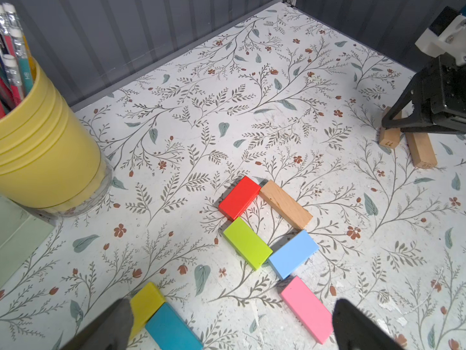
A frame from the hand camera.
Starting a slow upward pan at the bottom of the picture, which would a viewer see before the other: the yellow rectangular block at (147, 301) or the light blue block at (300, 248)? the yellow rectangular block
If every pixel's y is replaced by the image height minus y, which side of the yellow rectangular block at (147, 301) does the red block at (245, 192) land on, right or left? right
After an up-down flip of the picture, where would the yellow rectangular block at (147, 301) sit relative to the red block at (245, 192): left or right? left
